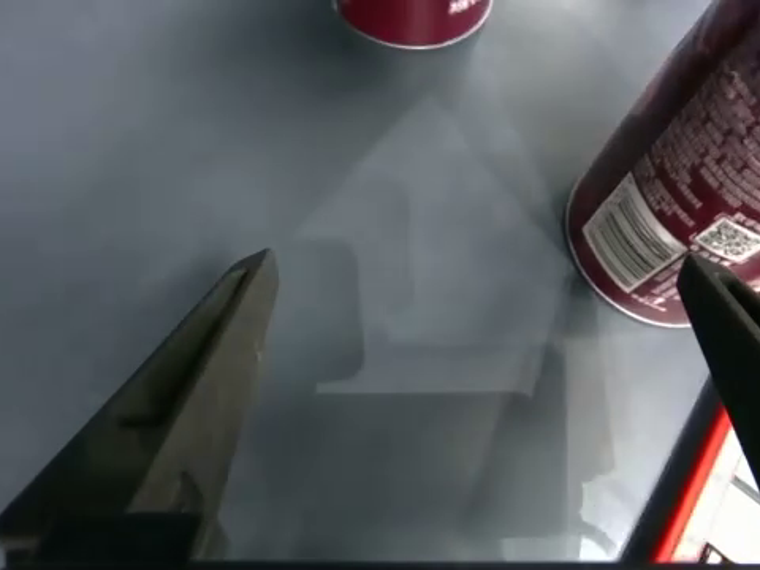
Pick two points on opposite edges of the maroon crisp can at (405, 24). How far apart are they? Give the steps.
True size: about 5.0 cm
Endpoints: (350, 24), (482, 24)
Size in pixels = 482 - 350 = 132 px
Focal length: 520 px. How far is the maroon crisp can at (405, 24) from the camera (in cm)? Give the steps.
Depth = focal length * true size / size in pixels = 520 * 5.0 / 132 = 19.7 cm
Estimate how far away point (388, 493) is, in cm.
14.3
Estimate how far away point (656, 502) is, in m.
0.147
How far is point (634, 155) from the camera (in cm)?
12.8
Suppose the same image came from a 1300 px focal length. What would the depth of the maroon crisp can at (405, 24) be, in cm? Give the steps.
Depth = focal length * true size / size in pixels = 1300 * 5.0 / 132 = 49.2 cm
